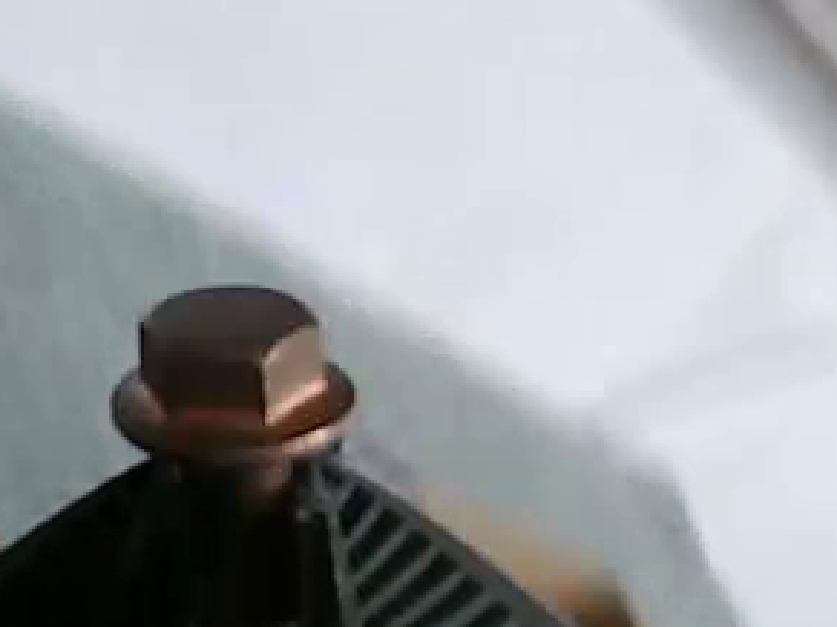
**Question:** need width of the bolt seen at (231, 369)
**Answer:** 21 mm.

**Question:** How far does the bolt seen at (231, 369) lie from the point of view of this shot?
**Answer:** 118 mm.

